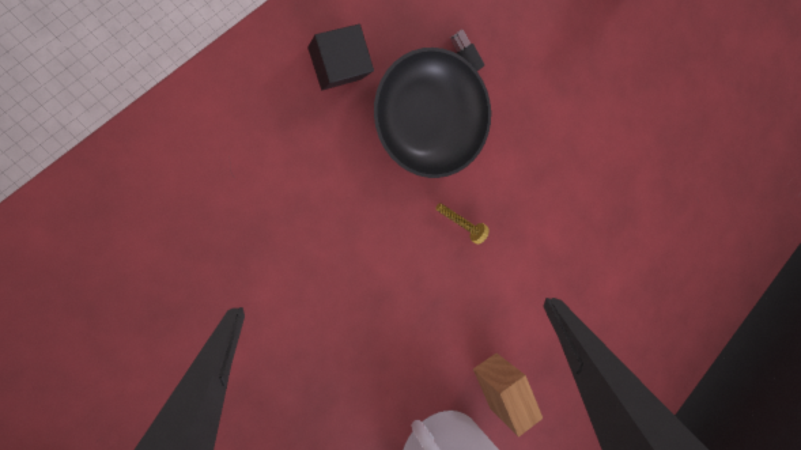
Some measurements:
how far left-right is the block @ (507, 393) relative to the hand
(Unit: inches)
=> Right by 4.6 in
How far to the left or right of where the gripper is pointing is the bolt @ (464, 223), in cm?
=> Right by 8.5 cm
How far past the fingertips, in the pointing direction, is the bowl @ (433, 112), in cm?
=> 24.4 cm
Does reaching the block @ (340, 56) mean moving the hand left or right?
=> Left
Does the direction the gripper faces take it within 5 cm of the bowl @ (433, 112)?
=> No
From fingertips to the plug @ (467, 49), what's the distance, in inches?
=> 11.1 in
